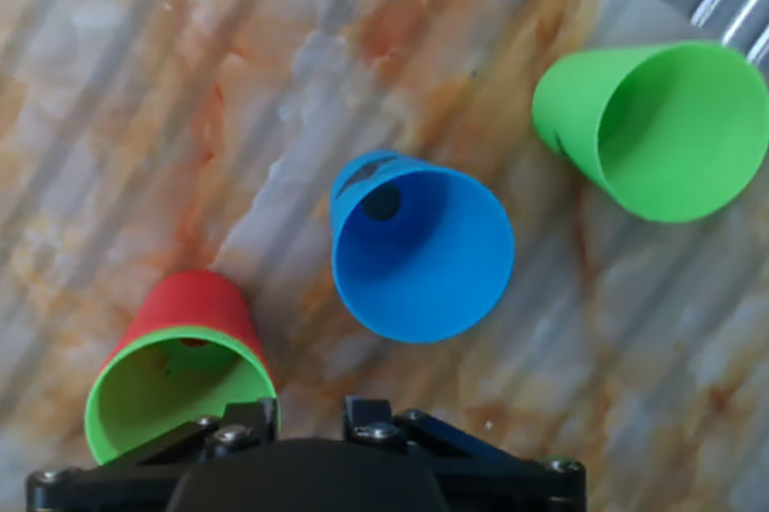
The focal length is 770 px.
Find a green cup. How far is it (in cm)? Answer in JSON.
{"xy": [654, 113], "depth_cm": 37.9}
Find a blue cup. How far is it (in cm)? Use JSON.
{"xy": [421, 220], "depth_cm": 39.6}
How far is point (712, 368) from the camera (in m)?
0.45
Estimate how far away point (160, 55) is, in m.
0.37
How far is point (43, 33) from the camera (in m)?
0.36
